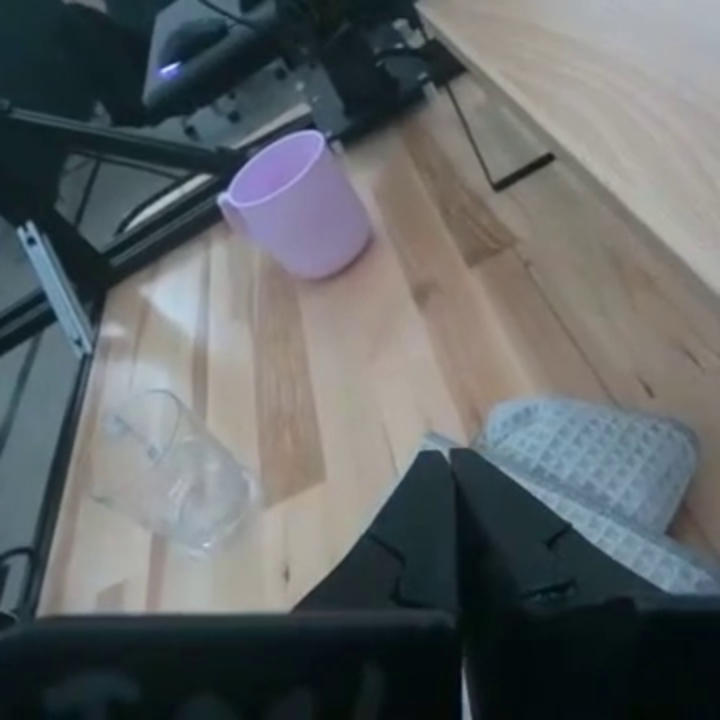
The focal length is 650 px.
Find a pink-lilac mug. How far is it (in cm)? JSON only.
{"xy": [299, 201], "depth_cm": 46.8}
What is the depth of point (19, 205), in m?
0.658
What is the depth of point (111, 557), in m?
0.441
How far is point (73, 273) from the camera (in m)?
0.705
